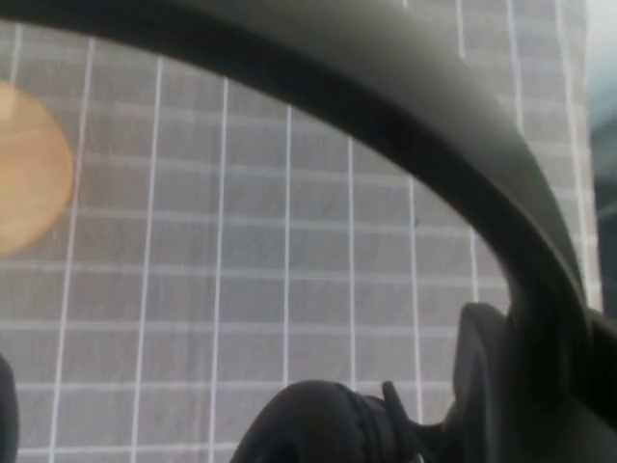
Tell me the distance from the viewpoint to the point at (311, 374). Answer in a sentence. Relative to the camera, the point at (311, 374) sits at a depth of 41.7 cm.
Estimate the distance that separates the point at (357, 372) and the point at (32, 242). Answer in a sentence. In the real scene, the point at (357, 372) and the point at (32, 242) are separated by 24.3 cm, point to point.
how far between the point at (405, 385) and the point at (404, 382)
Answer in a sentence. The point at (405, 385) and the point at (404, 382) are 0.2 cm apart.
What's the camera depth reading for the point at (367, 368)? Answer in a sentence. From the lens, the point at (367, 368) is about 42.5 cm away.
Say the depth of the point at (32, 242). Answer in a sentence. From the look of it, the point at (32, 242) is 39.6 cm from the camera.
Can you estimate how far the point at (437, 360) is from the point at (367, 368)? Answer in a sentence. A string stretched from the point at (367, 368) to the point at (437, 360) would measure 5.4 cm.
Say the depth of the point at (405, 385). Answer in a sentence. From the lens, the point at (405, 385) is about 42.8 cm away.
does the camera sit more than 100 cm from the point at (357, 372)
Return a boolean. false
